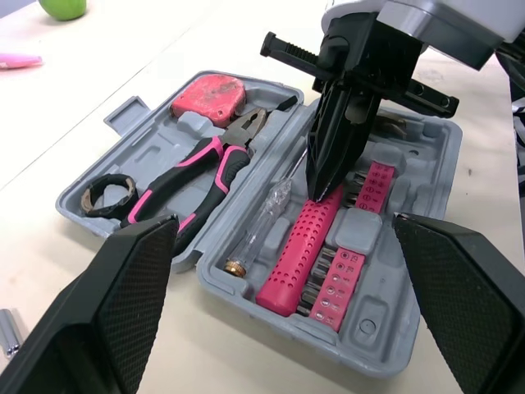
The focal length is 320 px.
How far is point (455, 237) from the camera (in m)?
0.07
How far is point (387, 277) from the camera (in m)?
0.19
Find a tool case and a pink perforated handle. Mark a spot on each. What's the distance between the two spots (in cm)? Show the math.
Tool case: at (374, 324), depth ≈ 17.1 cm
Pink perforated handle: at (299, 255), depth ≈ 18.5 cm
Gap across the image ≈ 5.2 cm
Depth gap = 18.5 − 17.1 = 1.4 cm
Straight-line distance = √(gap across the image² + depth gap²) = √(5.2² + 1.4²) = 5.4 cm
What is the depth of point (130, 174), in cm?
26.7
